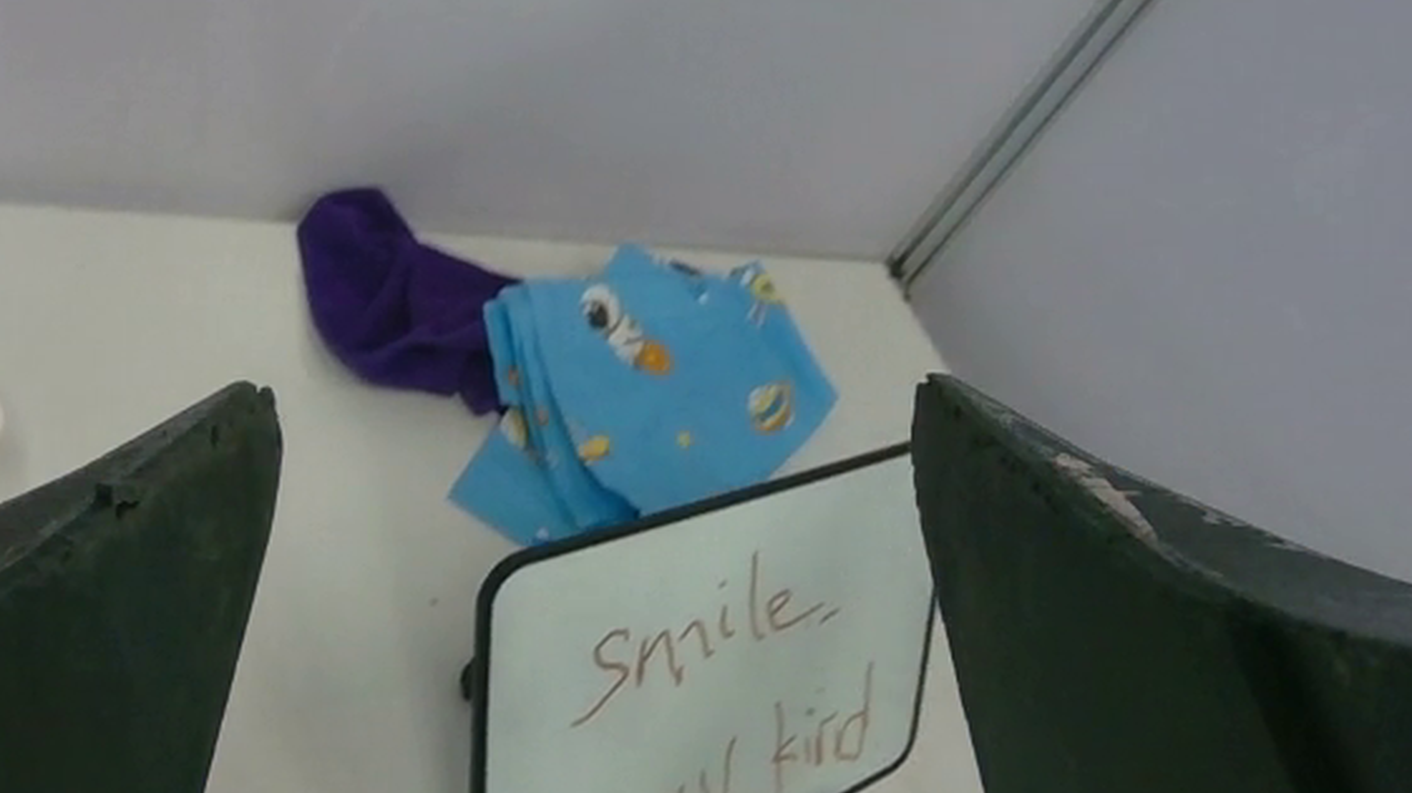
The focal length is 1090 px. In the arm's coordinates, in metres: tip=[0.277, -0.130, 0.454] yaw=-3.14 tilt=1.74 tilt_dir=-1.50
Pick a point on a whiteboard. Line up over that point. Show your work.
Whiteboard: at (703, 640)
Where the gripper would land: below the image
Error right in the image ~ 0.179 m
Error up in the image ~ 0.170 m
Image right, in the arm's axes = (cos(yaw), sin(yaw)) = (cos(-3.14), sin(-3.14)) = (-1.000, -0.002)
Image up, in the arm's axes = (-sin(yaw), cos(yaw)) = (0.002, -1.000)
Move = error right * image right + error up * image up = 0.179 * (-1.000, -0.002) + 0.170 * (0.002, -1.000) = (-0.179, -0.170) m
New position = tip + move = (0.277, -0.130) + (-0.179, -0.170) = (0.098, -0.300) m
Length of the move = sqrt((-0.179)**2 + (-0.170)**2) = 0.247 m
Lined up before moving (within 0.02 m)? 0.247 >= 0.02, so no
